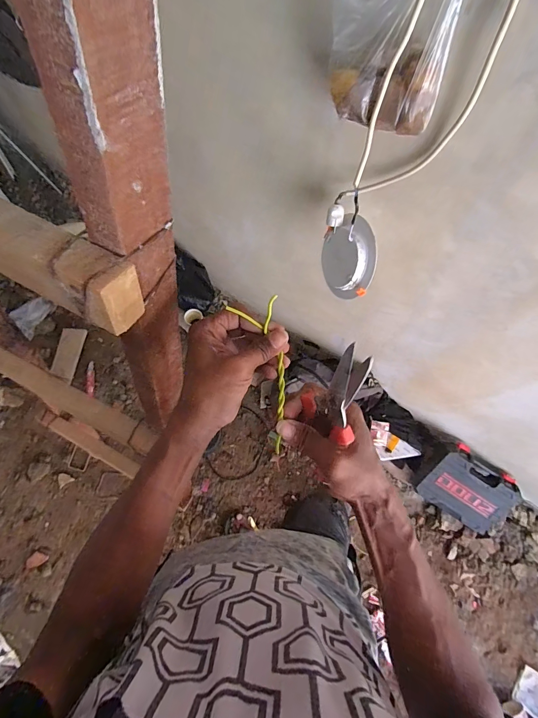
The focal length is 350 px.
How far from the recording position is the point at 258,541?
0.540m

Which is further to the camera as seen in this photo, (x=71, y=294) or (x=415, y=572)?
(x=415, y=572)

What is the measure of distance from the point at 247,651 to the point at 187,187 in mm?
1148

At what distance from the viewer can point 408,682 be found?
1.075 ft

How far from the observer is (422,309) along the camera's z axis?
815 mm

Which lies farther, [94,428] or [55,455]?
[55,455]

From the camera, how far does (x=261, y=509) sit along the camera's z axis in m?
1.307

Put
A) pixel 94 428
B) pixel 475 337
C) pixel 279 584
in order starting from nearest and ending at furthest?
1. pixel 279 584
2. pixel 475 337
3. pixel 94 428

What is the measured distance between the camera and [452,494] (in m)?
1.214

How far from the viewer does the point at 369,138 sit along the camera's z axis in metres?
0.550

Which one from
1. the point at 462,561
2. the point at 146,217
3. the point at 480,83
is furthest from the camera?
the point at 462,561

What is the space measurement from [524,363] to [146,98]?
86.3 cm

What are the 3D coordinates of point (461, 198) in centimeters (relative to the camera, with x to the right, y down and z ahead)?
(32.4, -26.9, 58.5)

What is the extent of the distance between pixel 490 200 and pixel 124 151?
584mm

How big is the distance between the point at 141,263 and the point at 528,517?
1.589 m

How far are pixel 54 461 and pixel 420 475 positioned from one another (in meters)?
1.352

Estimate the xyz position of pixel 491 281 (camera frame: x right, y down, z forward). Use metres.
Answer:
(0.422, -0.148, 0.662)

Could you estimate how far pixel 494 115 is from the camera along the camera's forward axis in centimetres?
47.6

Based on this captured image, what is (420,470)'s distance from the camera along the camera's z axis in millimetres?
1239

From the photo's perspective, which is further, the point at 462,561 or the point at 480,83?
the point at 462,561

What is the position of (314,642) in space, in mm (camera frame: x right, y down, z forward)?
(38, 236, 290)

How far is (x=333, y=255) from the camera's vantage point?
2.521 feet

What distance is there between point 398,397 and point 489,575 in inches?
27.53
